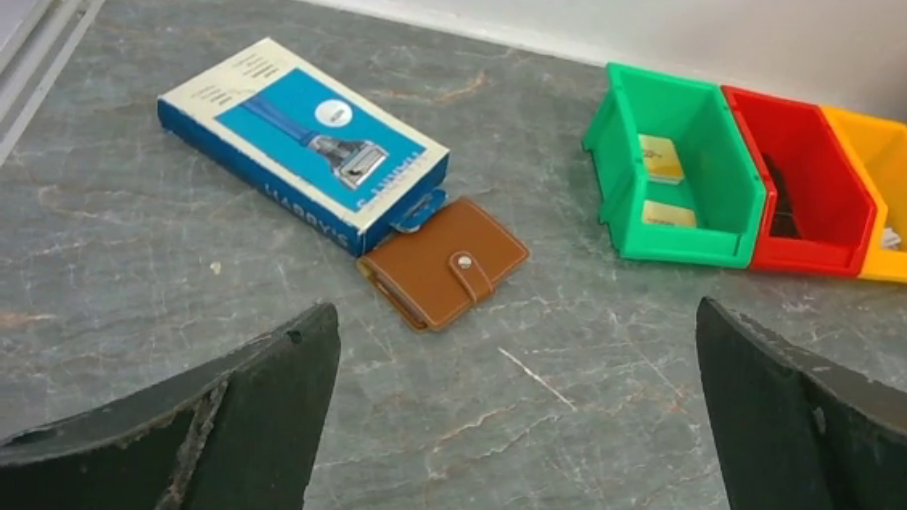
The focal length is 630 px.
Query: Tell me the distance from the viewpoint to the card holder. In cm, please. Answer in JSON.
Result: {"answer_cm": 45.8}
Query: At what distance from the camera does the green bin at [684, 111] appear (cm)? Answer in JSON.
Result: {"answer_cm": 61.6}
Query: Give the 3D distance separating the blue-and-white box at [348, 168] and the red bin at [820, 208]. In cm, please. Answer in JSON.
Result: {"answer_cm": 44.3}
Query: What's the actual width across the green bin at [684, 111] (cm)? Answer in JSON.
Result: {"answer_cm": 14.2}
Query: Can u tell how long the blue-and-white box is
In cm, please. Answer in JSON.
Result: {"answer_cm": 20.8}
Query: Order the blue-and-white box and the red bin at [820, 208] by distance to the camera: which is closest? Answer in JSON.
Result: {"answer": "blue-and-white box"}
